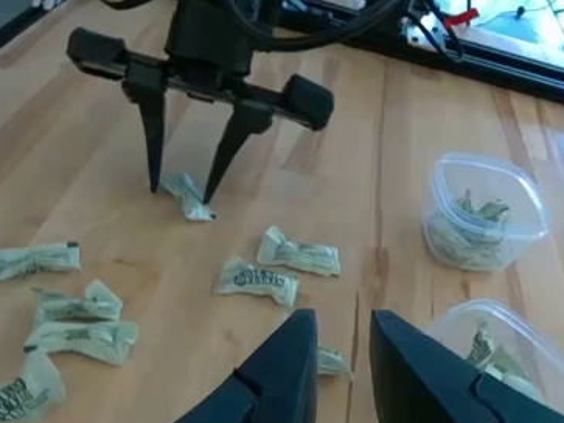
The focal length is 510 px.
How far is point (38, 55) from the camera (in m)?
0.477
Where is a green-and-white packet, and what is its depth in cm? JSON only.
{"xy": [103, 339], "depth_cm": 28.2}
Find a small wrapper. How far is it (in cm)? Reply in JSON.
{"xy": [314, 258], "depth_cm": 36.2}
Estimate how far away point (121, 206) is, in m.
0.367
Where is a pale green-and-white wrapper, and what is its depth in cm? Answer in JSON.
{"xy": [17, 262], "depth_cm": 30.7}
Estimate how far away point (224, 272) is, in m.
0.340
